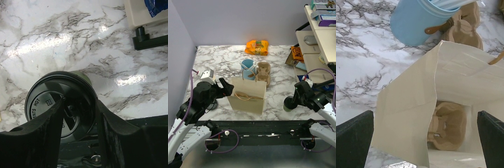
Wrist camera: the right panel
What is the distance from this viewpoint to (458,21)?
0.448m

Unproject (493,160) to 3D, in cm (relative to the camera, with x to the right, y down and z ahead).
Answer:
(4.5, 4.7, 10.5)

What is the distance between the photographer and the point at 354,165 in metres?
0.113

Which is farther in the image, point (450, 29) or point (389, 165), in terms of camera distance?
point (450, 29)

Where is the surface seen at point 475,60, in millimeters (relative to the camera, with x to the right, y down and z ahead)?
(62, -26, 199)

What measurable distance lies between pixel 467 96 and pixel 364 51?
0.243 metres

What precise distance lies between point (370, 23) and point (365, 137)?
0.358 metres

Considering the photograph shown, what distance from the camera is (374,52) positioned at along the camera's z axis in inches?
16.61

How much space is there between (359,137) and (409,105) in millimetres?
86

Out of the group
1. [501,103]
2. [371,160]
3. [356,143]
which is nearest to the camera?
[356,143]

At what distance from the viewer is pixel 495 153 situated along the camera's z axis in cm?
10.2

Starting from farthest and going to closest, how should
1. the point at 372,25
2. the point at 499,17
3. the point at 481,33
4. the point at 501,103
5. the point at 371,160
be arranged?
the point at 499,17 → the point at 481,33 → the point at 372,25 → the point at 371,160 → the point at 501,103

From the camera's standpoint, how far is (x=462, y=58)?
0.196 metres

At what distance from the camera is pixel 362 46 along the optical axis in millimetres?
413

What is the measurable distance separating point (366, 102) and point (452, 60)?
9.82 inches

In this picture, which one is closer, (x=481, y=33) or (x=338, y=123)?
(x=338, y=123)

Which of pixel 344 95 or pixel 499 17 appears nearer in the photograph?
pixel 344 95

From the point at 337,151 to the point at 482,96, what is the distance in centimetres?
29.5

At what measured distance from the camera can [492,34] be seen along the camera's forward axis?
614 mm

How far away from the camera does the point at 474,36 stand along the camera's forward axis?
1.508 ft

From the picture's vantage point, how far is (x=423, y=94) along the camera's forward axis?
0.574 feet

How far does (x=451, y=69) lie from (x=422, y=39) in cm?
23.6

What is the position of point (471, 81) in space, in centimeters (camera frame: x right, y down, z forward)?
(7.4, -0.3, 25.9)
